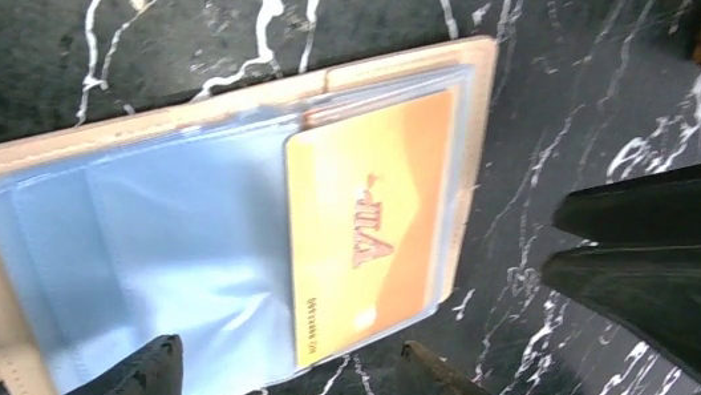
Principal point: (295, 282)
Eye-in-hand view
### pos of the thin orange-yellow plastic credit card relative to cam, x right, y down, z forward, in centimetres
[2.0, -3.4, 16.5]

